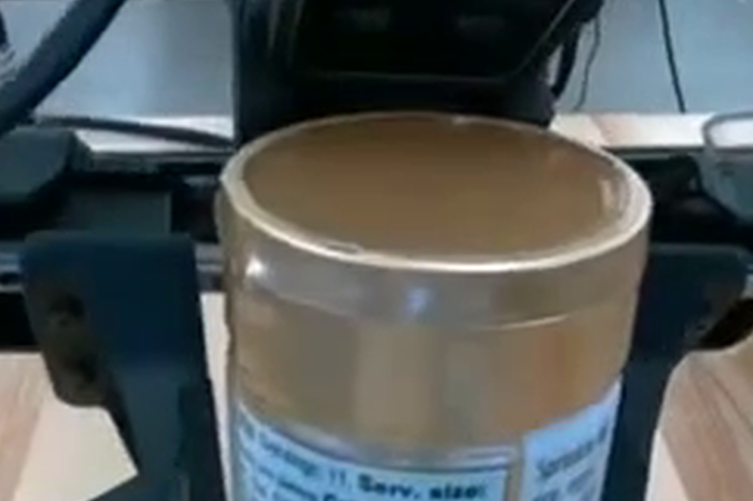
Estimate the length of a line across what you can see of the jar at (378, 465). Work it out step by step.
Real size ≈ 5.4 cm
Edges: (231, 465), (605, 465)
Size in pixels = 605 − 231 = 374 px
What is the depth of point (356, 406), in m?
0.128
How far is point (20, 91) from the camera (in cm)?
14.9
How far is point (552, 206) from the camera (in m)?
0.144
